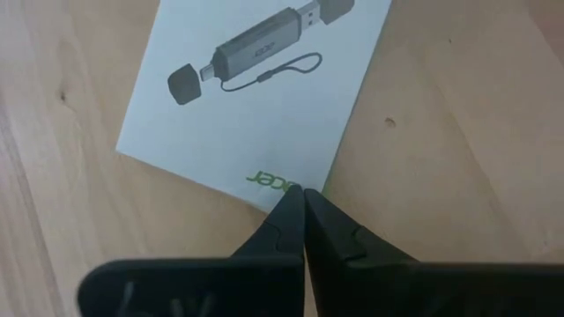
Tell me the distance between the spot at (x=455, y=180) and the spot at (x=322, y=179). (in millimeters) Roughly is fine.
49

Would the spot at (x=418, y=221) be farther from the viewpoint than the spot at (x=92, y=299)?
yes

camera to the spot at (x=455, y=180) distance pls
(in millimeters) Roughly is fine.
105

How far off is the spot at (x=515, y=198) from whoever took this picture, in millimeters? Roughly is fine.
102

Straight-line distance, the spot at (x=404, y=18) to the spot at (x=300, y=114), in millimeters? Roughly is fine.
58

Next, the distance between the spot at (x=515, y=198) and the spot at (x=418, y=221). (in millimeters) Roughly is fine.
36

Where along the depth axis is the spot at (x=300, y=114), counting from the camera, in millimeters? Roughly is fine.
104

